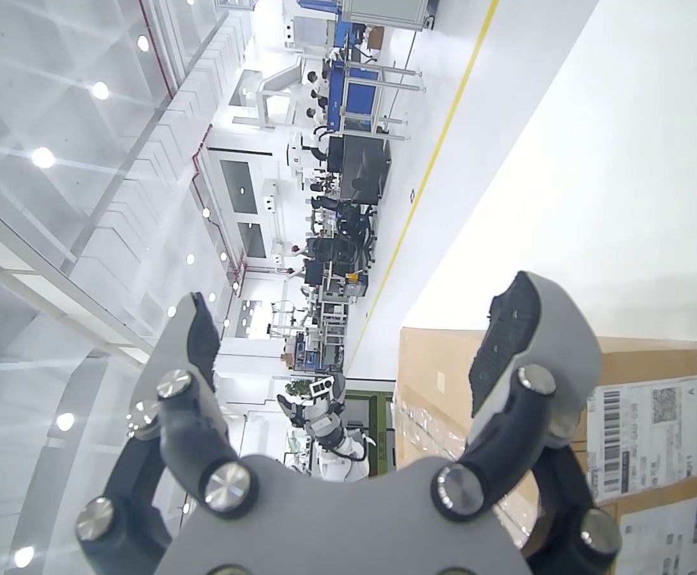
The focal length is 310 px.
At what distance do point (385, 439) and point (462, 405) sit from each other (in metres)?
1.937

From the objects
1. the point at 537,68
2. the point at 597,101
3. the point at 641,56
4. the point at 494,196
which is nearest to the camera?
the point at 641,56

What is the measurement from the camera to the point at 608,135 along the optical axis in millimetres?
296

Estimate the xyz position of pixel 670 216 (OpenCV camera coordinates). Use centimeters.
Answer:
(28.2, -6.2, 23.9)

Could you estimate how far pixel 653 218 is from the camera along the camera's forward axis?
0.834 ft

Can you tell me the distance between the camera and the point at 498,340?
86 millimetres

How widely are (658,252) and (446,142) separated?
2.548 metres

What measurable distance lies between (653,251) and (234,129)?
714.4 cm

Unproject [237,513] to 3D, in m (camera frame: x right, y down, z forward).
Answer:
(-0.019, 0.039, 0.052)

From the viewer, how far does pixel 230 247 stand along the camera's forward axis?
7038 millimetres

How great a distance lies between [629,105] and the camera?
0.270m

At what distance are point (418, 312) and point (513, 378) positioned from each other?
2.695ft

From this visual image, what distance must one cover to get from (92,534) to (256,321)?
23.686ft

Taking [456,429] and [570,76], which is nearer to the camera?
[456,429]

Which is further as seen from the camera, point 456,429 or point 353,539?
point 456,429

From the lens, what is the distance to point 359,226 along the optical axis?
5.153 metres

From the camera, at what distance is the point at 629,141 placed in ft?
0.897

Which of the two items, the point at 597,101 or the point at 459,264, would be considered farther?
the point at 459,264

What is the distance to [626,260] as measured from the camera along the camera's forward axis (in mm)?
282

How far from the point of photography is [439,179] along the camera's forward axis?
8.449 ft

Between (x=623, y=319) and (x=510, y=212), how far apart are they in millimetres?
245

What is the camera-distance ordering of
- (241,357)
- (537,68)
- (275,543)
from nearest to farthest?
1. (275,543)
2. (537,68)
3. (241,357)

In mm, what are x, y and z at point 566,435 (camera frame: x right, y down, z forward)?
(51, 35, 69)
